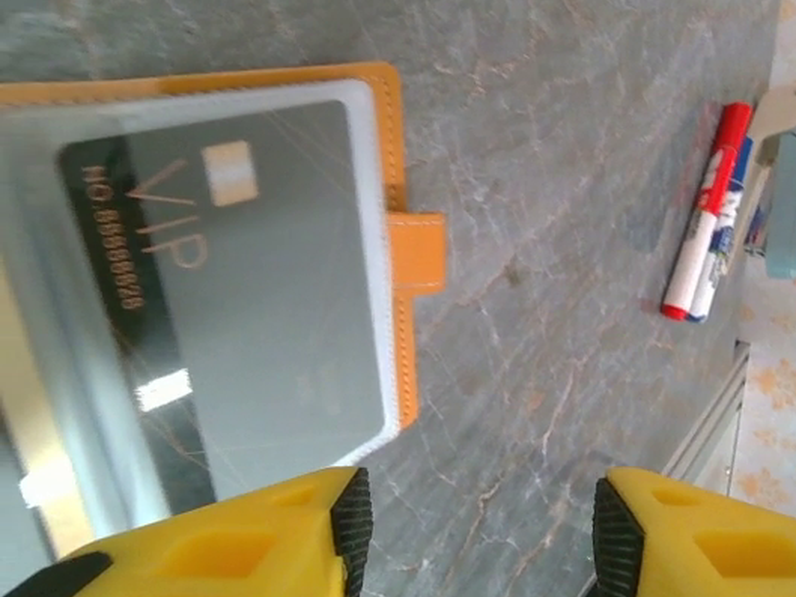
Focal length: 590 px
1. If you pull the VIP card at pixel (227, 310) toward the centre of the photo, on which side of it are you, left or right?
right
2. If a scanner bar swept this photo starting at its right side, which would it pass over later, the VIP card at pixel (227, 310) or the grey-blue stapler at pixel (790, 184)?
the VIP card
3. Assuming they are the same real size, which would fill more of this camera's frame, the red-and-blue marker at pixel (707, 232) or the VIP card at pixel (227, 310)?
the VIP card
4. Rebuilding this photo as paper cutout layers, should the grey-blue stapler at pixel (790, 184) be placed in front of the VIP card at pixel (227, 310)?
no
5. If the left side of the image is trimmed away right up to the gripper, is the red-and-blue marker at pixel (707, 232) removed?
no
